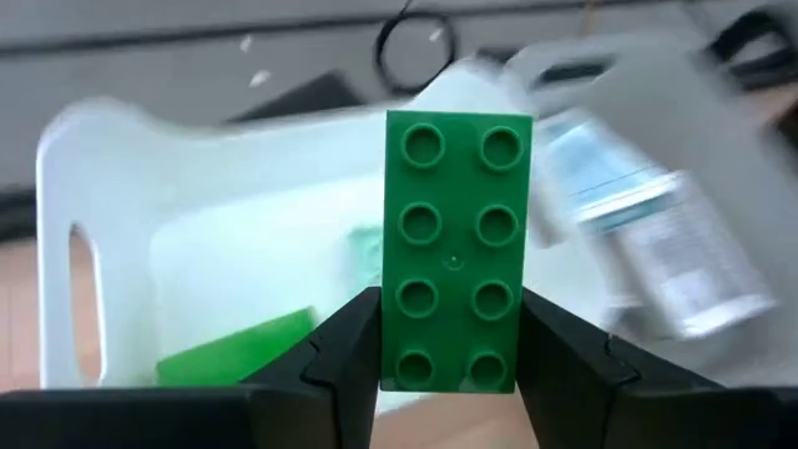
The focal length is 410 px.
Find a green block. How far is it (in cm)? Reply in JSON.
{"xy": [458, 155], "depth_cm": 8.6}
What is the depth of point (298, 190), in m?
0.235
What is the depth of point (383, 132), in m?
0.221
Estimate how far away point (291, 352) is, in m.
0.070
